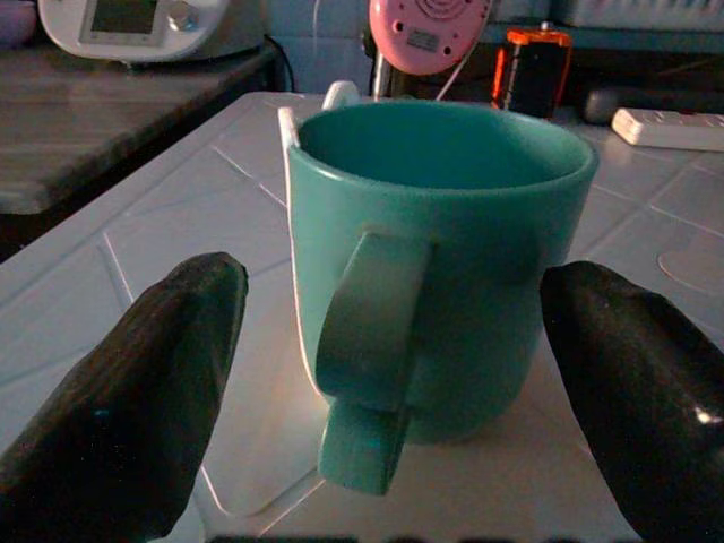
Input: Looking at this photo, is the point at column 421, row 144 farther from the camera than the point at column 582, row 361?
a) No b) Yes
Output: b) Yes
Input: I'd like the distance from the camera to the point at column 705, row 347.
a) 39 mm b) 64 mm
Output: b) 64 mm
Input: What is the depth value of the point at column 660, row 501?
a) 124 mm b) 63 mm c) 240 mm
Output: b) 63 mm
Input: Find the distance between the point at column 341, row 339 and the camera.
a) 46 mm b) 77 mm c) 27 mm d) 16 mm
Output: b) 77 mm
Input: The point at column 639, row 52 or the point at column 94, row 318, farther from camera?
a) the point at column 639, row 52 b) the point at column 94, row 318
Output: a) the point at column 639, row 52
